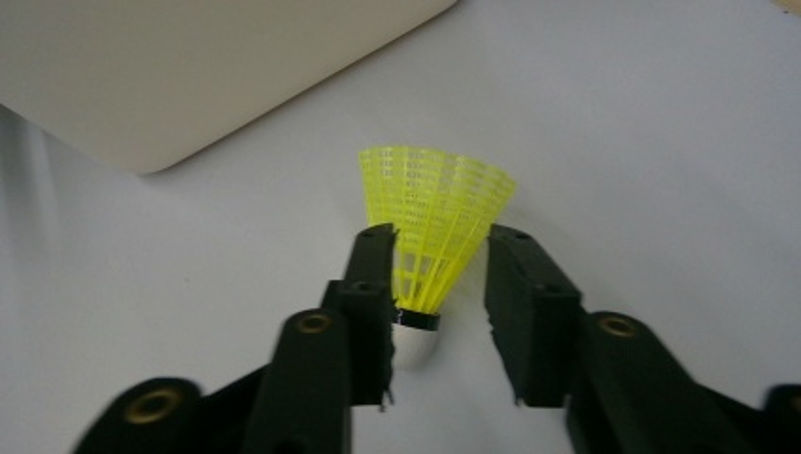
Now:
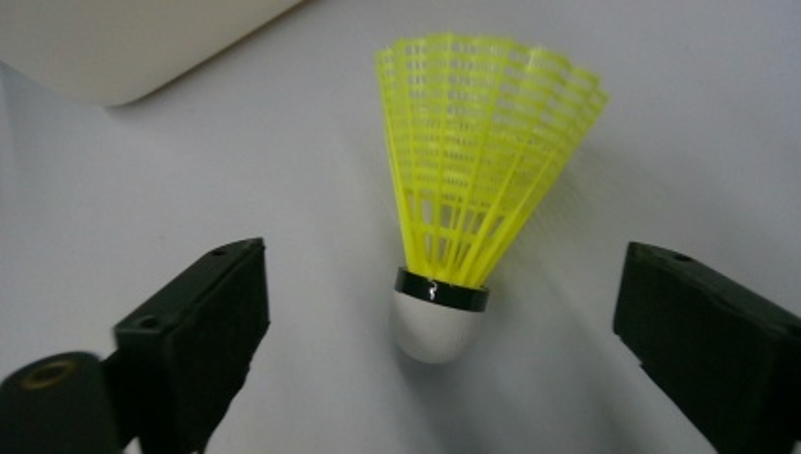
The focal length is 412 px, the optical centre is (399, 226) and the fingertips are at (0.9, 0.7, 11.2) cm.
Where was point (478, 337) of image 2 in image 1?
[436, 350]
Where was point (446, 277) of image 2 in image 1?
[409, 306]
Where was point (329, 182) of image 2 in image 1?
[323, 236]
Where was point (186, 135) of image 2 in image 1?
[206, 198]
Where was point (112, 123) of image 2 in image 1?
[143, 188]
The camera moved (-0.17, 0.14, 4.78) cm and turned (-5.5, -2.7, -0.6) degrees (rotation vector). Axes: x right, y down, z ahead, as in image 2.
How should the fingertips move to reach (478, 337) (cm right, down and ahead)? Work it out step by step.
In image 1: (436, 350)
Lens distortion: small
Without the rotation = (436, 350) rotated by (5.5, 2.7, 0.6) degrees = (453, 309)
Shift in y = 309 − 337 = -28 px
Pixels from centre = 309 − 226 = 83 px
Depth = (focal length × move down − pixels from centre × move ahead) ÷ shift = (412 × 0.14 − 83 × 4.78) ÷ (-28) = (57.68 − 396.74) ÷ (-28) = -339.06 ÷ (-28) = 12.1 cm
Right of the camera = (x − centre x) × depth ÷ focal length = (478 − 399) × 12.1 ÷ 412 = 2.3 cm
Down from the camera = (y − centre y) × depth ÷ focal length = (337 − 226) × 12.1 ÷ 412 = 3.3 cm
From the fingertips = (right, down, depth) − fingertips = (2.3, 3.3, 12.1) − (0.9, 0.7, 11.2) = (1.4, 2.6, 0.9) cm
If I closed now, would that point be between the fingertips? no
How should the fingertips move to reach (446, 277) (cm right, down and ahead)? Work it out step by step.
In image 1: (409, 306)
Lens distortion: small
Without the rotation = (409, 306) rotated by (5.5, 2.7, 0.6) degrees = (428, 266)
Shift in x = 428 − 446 = -18 px
Pixels from centre = 428 − 399 = 29 px
Depth = (focal length × move right − pixels from centre × move ahead) ÷ shift = (412 × (-0.17) − 29 × 4.78) ÷ (-18) = (-70.04 − 138.62) ÷ (-18) = -208.66 ÷ (-18) = 11.6 cm
Right of the camera = (x − centre x) × depth ÷ focal length = (446 − 399) × 11.6 ÷ 412 = 1.3 cm
Down from the camera = (y − centre y) × depth ÷ focal length = (277 − 226) × 11.6 ÷ 412 = 1.4 cm
From the fingertips = (right, down, depth) − fingertips = (1.3, 1.4, 11.6) − (0.9, 0.7, 11.2) = (0.4, 0.7, 0.4) cm
If I closed now, would that point be between the fingertips? yes
